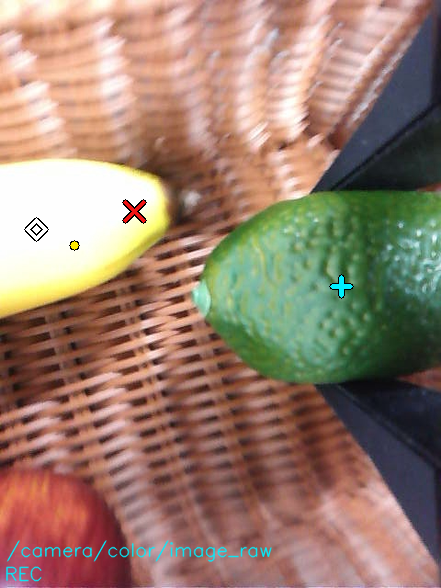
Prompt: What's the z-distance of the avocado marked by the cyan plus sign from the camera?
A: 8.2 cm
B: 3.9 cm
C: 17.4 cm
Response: A: 8.2 cm

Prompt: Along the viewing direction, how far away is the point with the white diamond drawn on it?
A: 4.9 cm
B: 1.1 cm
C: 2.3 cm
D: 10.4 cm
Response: D: 10.4 cm

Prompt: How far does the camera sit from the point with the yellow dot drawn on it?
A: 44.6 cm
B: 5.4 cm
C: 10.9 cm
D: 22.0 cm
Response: C: 10.9 cm

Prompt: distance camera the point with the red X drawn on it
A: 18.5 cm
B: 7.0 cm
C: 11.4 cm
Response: C: 11.4 cm

